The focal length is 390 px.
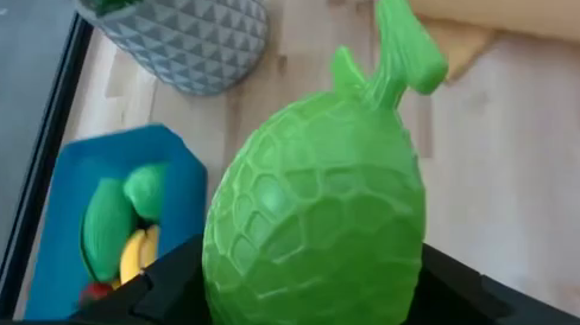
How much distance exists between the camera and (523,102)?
27.9 cm

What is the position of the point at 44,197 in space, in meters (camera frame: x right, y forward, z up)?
(-0.282, 0.419, -0.040)

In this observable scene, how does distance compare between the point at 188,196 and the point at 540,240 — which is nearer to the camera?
the point at 540,240

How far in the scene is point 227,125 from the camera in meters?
0.363

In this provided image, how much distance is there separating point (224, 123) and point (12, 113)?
221.2cm

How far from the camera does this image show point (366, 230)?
6.7 cm

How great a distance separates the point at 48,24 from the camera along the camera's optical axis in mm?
2169

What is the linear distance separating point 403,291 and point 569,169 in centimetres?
24.0

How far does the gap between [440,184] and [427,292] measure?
21.4 centimetres

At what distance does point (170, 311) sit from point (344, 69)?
0.228ft

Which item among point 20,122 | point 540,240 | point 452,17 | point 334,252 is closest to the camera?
point 334,252

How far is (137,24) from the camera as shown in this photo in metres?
0.284

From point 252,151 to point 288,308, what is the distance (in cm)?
3.1

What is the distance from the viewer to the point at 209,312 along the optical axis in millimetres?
86

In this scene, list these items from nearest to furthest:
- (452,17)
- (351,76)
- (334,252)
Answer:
(334,252) → (351,76) → (452,17)

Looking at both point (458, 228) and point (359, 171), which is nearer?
point (359, 171)

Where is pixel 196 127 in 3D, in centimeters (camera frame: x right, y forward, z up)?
(-9.3, 37.6, 3.4)

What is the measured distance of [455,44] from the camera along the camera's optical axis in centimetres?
30.5

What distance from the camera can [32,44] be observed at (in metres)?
2.156

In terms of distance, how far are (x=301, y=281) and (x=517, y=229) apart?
234 millimetres

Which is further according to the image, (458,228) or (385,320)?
(458,228)

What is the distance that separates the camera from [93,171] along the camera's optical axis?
35.8cm

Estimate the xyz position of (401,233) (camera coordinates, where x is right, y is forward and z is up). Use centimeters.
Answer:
(1.9, 6.9, -1.3)
